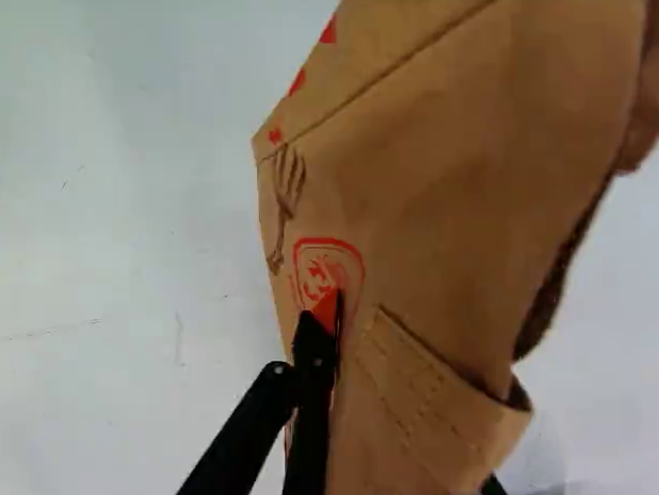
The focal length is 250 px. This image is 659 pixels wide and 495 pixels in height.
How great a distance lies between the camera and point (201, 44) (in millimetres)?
323

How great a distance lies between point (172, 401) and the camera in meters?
0.406

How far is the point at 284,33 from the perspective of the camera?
314 millimetres

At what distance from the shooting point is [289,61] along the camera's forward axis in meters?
0.318

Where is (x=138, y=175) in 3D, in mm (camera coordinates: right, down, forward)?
(-251, -94, 354)

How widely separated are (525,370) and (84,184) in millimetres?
686

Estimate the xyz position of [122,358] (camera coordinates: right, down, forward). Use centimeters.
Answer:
(-32.1, 17.3, 40.1)

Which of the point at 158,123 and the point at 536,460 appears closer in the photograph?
the point at 158,123

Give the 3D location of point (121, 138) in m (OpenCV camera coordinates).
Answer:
(-0.268, -0.140, 0.348)

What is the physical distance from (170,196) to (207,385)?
0.286m

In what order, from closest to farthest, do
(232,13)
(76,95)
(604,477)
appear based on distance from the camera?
1. (232,13)
2. (76,95)
3. (604,477)

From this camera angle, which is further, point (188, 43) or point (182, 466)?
point (182, 466)

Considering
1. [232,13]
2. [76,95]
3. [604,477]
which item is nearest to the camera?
[232,13]

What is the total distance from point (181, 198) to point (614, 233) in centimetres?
58.3

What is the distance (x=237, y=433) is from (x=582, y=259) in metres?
0.455

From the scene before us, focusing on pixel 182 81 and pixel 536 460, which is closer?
pixel 182 81

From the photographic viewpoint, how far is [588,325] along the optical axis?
13.37 inches

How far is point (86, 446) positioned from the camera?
1.434ft

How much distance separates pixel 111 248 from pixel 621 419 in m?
0.836

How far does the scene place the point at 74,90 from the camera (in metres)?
0.344

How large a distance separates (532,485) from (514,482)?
0.037m

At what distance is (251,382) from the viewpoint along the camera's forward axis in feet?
1.276

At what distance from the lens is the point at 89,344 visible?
1.317ft
